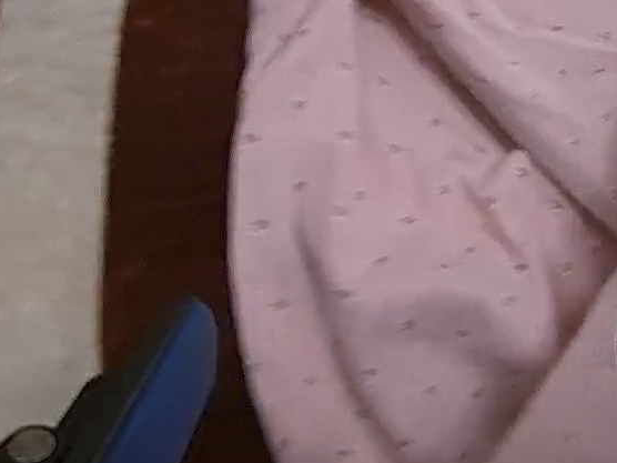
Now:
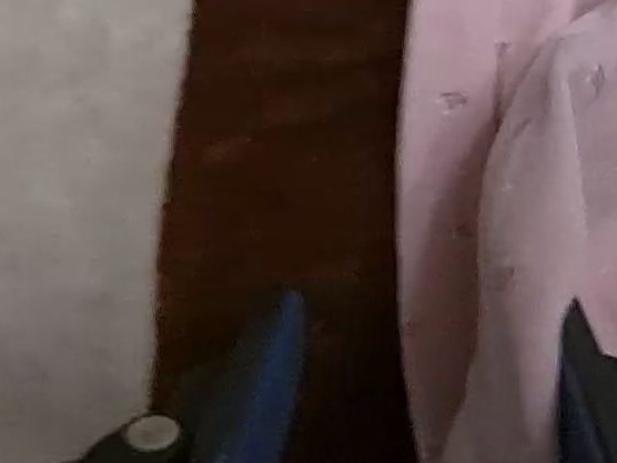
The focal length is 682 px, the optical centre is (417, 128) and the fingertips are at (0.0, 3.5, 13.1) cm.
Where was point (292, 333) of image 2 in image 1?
[181, 368]
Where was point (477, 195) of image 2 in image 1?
[289, 280]
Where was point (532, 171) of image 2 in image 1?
[323, 261]
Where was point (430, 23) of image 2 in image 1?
[244, 177]
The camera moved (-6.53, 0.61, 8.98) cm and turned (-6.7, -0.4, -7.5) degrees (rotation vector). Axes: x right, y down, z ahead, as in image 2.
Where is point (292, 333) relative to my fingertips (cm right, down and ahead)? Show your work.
In image 1: (181, 368)
Lens distortion: too large to triangulate
Depth ≈ 11.1 cm
Right of the camera ≈ -2.1 cm
Down from the camera ≈ 3.5 cm
Offset = (right, down, depth) − fingertips = (-2.1, 3.5, 11.1) − (0.0, 3.5, 13.1) = (-2.1, 0.0, -2.0) cm
Would the fingertips close on that exact spot? maybe
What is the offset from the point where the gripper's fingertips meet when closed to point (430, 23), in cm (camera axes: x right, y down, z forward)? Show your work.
In image 1: (244, 177)
Lens distortion: small
With the camera's turn undone = (244, 177) rotated by (6.7, 0.4, 7.5) degrees = (249, 75)
Disparity in x = 249 − 430 = -181 px
Pixels from centre = 249 − 417 = -168 px
Depth = (focal length × move right − pixels from centre × move ahead) / disparity = (682 × (-6.53) − (-168) × 8.98) / (-181) = (-4453.46 − (-1508.64)) / (-181) = -2944.82 / (-181) = 16.3 cm
Right of the camera = (x − centre x) × depth / focal length = (430 − 417) × 16.3 / 682 = 0.3 cm
Down from the camera = (y − centre y) × depth / focal length = (23 − 128) × 16.3 / 682 = -2.5 cm
Offset = (right, down, depth) − fingertips = (0.3, -2.5, 16.3) − (0.0, 3.5, 13.1) = (0.3, -6.0, 3.2) cm
Would the fingertips close on that exact spot? no
